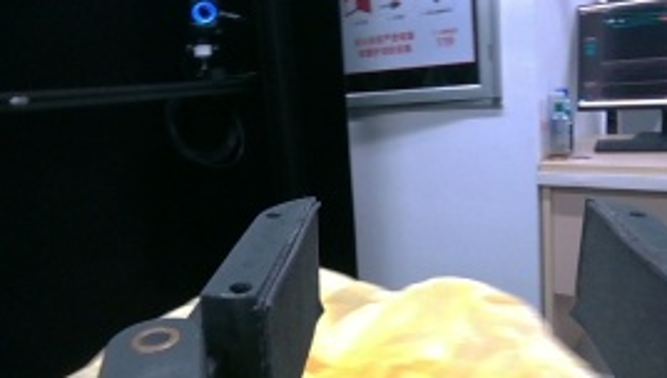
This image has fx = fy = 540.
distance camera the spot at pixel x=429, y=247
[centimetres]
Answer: Around 180 cm.
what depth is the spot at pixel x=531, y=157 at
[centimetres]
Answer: Around 151 cm.
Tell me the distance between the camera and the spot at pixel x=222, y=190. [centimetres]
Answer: Around 167 cm.
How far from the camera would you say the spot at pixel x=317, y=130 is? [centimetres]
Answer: Around 163 cm.
